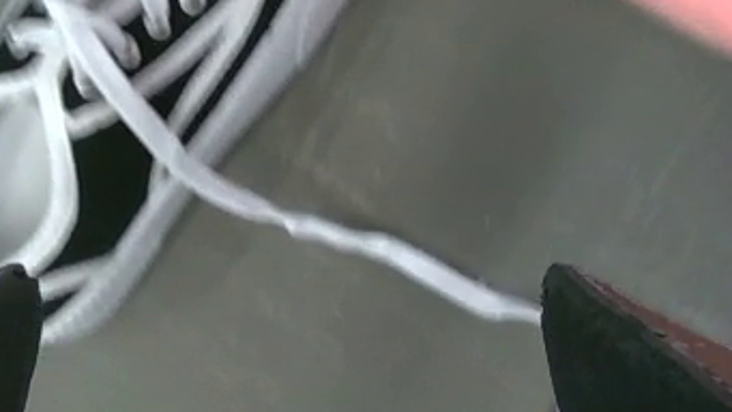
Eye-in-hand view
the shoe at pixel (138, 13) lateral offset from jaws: Left 5 centimetres
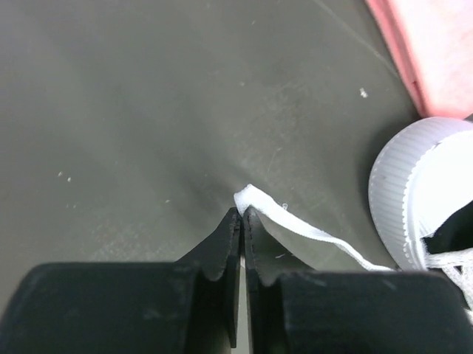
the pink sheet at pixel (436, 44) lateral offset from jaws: Right 12 centimetres
